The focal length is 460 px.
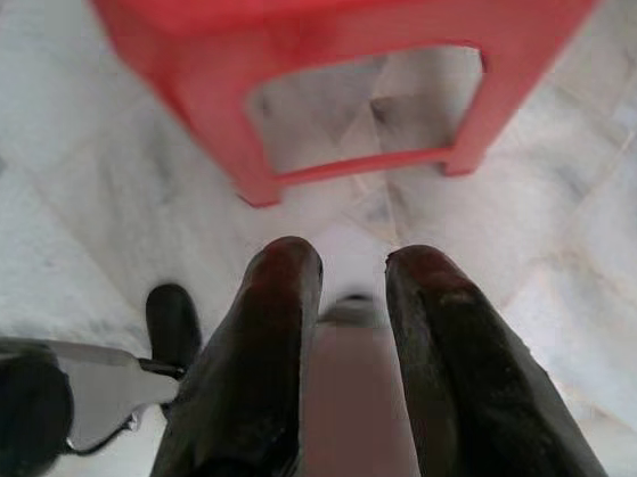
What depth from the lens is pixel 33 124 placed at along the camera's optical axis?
681 mm

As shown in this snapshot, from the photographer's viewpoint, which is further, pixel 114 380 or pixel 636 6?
pixel 636 6

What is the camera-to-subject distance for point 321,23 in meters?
0.207

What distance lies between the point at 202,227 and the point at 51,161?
24.7cm

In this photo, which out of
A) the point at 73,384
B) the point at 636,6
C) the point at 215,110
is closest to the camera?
the point at 215,110

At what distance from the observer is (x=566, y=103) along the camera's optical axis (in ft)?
2.047

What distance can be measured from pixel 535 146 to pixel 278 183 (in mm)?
370

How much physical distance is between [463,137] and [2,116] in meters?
0.663

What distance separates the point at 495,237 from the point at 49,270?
0.644 m

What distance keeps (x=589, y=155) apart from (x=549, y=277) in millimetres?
181

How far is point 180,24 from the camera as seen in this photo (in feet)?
0.676

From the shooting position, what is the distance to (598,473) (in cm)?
5.8

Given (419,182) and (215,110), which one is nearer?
(215,110)

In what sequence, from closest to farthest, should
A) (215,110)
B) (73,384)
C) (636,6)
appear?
1. (215,110)
2. (73,384)
3. (636,6)

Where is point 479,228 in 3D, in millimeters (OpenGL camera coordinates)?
(224, 14, -630)

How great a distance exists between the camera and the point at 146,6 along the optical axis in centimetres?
20.6

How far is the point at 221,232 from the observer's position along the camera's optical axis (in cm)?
65.4

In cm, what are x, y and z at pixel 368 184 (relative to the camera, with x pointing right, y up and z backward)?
(6.9, 7.6, -64.0)

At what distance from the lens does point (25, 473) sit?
0.997 feet

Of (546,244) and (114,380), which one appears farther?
(546,244)

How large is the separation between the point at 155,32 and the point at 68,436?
11.85 inches

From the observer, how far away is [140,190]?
0.665m

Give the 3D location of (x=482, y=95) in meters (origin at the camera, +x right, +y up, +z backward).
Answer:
(0.124, 0.109, -0.340)
